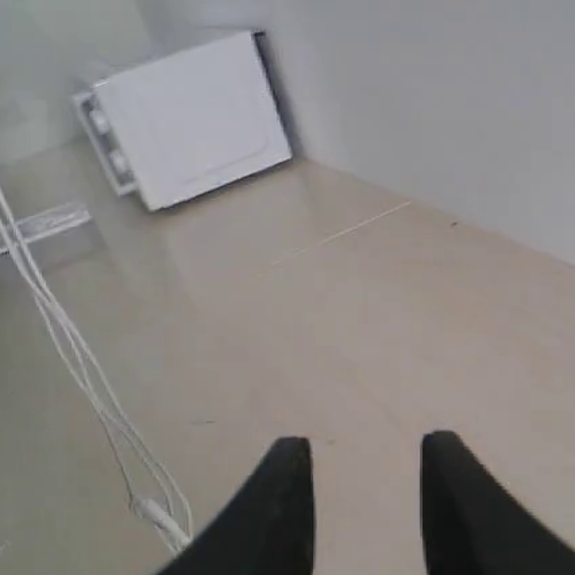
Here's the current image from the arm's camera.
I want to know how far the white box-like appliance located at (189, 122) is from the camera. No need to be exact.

123 cm or so.

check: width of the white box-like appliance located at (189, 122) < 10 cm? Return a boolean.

false

